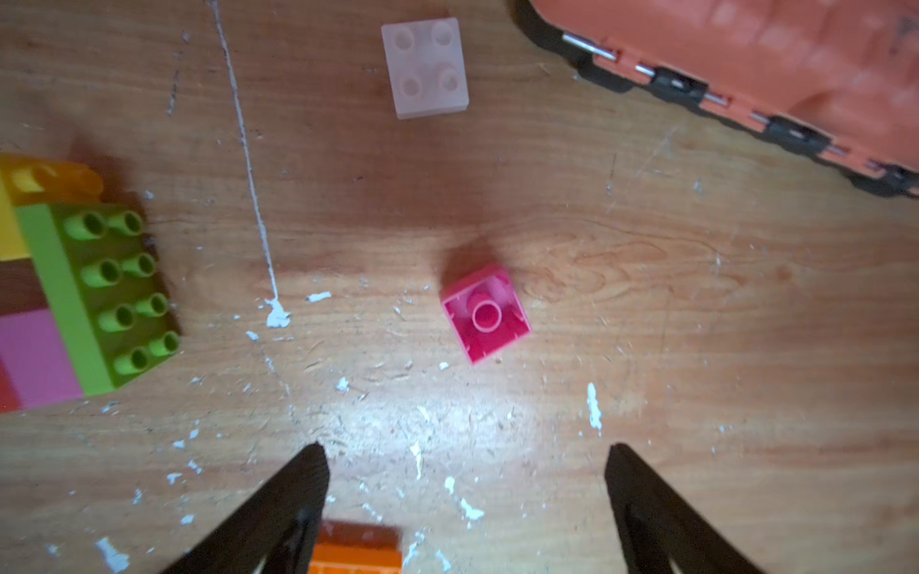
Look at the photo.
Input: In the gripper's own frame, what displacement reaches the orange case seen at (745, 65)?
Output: 10.1 cm to the right, 10.0 cm up and 7.3 cm forward
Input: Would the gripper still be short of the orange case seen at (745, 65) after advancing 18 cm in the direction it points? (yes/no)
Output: No
